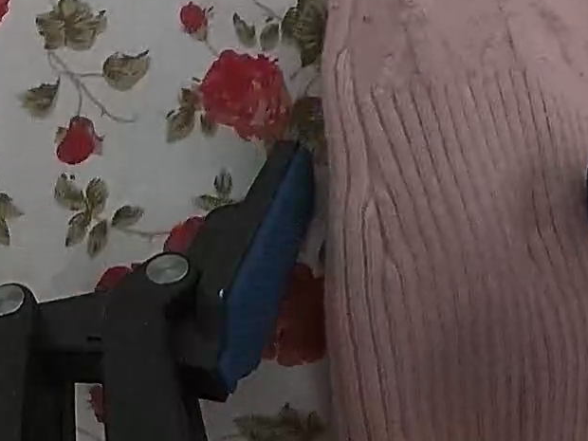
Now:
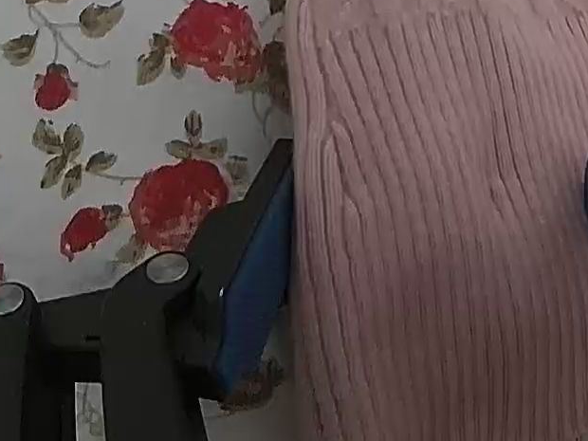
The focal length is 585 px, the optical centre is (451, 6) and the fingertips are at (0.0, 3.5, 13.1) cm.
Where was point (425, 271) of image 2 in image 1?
[463, 325]
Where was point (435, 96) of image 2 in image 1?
[477, 154]
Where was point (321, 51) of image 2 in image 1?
[361, 110]
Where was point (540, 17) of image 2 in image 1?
[574, 69]
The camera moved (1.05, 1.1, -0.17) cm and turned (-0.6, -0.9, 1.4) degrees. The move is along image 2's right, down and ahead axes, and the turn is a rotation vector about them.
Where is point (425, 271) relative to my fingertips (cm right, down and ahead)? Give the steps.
Match in image 1: (463, 325)
Lens distortion: too large to triangulate
Depth by eye ≈ 9.8 cm
Right of the camera ≈ -0.5 cm
Down from the camera ≈ 4.8 cm
From the fingertips = (right, down, depth) - fingertips = (-0.5, 4.8, 9.8) - (0.0, 3.5, 13.1) = (-0.5, 1.3, -3.3) cm
Would closing now pinch that exact spot? maybe
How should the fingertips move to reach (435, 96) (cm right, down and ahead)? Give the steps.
Match in image 1: (477, 154)
Lens distortion: small
Corrected for the turn = (477, 154) rotated by (0.6, 0.9, -1.4) degrees = (490, 147)
Disparity in x = 490 - 435 = 55 px
Pixels from centre = 490 - 451 = 39 px
Depth = (focal length · move right - pixels from centre · move ahead) / disparity = (585 · 1.05 - 39 · (-0.17)) / 55 = (614.25 - (-6.63)) / 55 = 620.88 / 55 = 11.3 cm
Right of the camera = (x - centre x) · depth / focal length = (435 - 451) · 11.3 / 585 = -0.3 cm
Down from the camera = (y - centre y) · depth / focal length = (96 - 6) · 11.3 / 585 = 1.7 cm
From the fingertips = (right, down, depth) - fingertips = (-0.3, 1.7, 11.3) - (0.0, 3.5, 13.1) = (-0.3, -1.8, -1.8) cm
Would closing now pinch that exact spot? no
